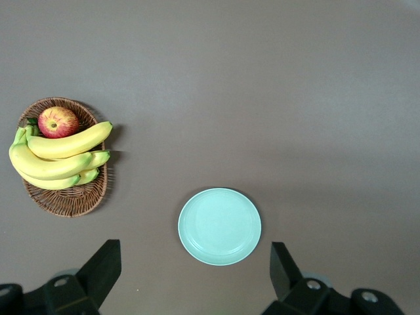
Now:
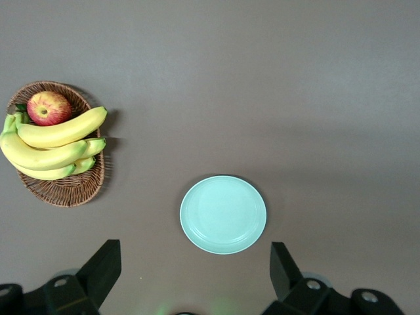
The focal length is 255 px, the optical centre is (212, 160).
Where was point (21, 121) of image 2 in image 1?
[32, 134]
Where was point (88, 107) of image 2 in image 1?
[95, 122]
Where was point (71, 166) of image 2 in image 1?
[76, 176]
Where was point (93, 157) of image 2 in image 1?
[97, 168]
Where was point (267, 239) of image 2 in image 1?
[262, 251]
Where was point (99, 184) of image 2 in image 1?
[101, 195]
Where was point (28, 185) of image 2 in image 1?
[32, 195]
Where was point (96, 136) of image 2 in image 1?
[100, 148]
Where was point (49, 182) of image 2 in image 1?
[53, 193]
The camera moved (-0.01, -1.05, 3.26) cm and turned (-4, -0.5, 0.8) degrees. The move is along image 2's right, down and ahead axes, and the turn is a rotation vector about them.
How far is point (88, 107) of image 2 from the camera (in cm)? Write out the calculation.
Same point in image 1: (95, 122)
Lens distortion: small
Without the rotation = (95, 122) rotated by (4, 0.5, -0.8) degrees = (96, 105)
Disparity in x = 96 - 88 = 8 px, too small to triangulate
Depth: about 52.7 cm
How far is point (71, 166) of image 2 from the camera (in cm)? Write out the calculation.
Same point in image 1: (76, 176)
Lens distortion: small
Without the rotation = (76, 176) rotated by (4, 0.5, -0.8) degrees = (79, 160)
Disparity in x = 79 - 71 = 8 px, too small to triangulate
Depth: about 51.5 cm
